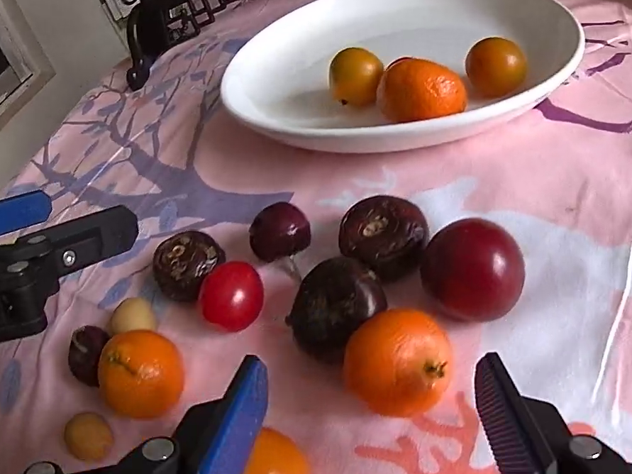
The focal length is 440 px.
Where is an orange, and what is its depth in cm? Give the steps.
Pixel: (398, 357)
Endpoints: (394, 416), (401, 308)
Span in the image = √((401 - 394)² + (416 - 308)²) = 108 px
Physical span ≈ 3.6 cm
Depth = focal length · physical span / span in the image = 440 · 3.6 / 108 = 14.7 cm
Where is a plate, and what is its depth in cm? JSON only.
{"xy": [275, 85], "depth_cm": 31.0}
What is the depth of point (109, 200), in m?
0.292
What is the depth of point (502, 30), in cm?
30.1
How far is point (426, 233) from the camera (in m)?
0.188
